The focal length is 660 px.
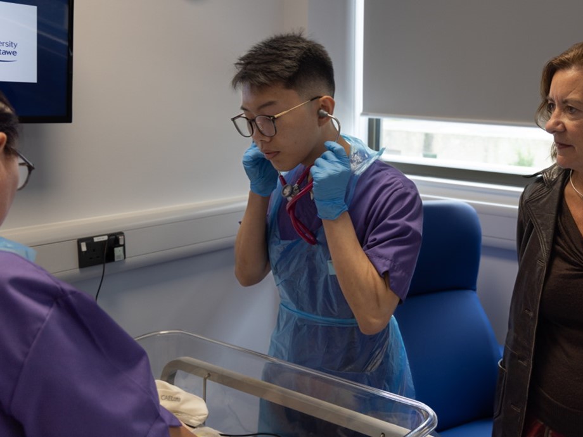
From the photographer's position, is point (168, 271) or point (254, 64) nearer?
point (254, 64)

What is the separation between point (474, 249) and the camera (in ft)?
7.27

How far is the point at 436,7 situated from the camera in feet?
8.45

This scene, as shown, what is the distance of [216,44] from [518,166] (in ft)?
4.21

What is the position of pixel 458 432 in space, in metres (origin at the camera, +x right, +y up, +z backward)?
(0.54, -0.69, -2.10)

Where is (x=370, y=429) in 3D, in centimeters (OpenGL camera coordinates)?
(14, -38, -120)

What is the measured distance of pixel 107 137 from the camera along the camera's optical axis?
2.11 metres

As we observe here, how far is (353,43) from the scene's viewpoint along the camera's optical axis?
287 centimetres

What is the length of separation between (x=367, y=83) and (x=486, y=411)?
1419 millimetres

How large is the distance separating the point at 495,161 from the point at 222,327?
4.26 ft

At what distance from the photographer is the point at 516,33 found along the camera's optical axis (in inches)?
93.9

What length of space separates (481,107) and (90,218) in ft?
4.82

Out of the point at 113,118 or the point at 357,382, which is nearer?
the point at 357,382

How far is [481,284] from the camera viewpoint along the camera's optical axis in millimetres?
2568

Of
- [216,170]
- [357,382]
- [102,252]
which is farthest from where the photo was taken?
[216,170]

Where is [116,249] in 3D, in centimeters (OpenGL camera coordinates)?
(-54, -9, -208)

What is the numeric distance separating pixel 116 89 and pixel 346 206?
3.46ft

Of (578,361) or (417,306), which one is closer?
(578,361)

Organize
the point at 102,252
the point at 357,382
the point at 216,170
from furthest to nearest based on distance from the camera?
the point at 216,170 → the point at 102,252 → the point at 357,382

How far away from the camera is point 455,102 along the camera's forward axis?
257cm

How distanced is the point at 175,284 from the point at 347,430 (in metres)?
1.27

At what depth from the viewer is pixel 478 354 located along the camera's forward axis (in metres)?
2.21

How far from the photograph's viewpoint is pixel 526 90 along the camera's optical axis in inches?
93.7
